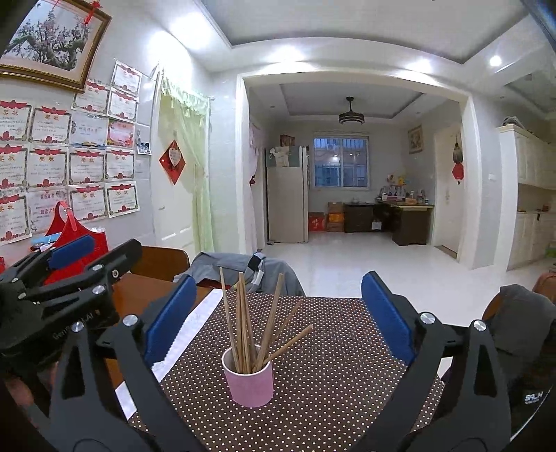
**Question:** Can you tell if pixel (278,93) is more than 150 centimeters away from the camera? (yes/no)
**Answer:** Yes

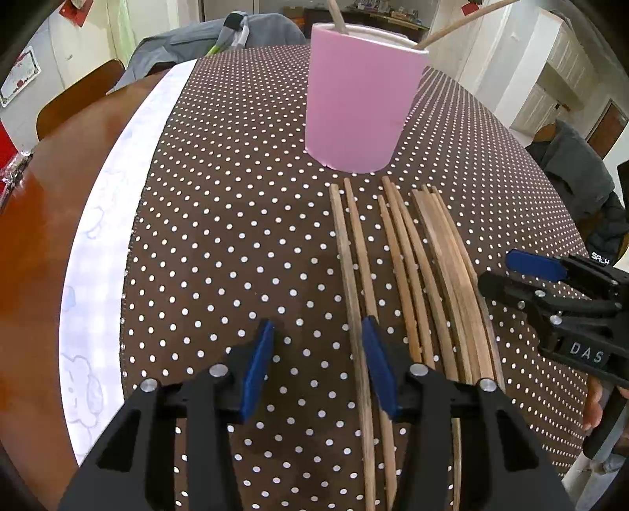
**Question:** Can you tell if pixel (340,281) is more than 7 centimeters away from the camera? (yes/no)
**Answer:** Yes

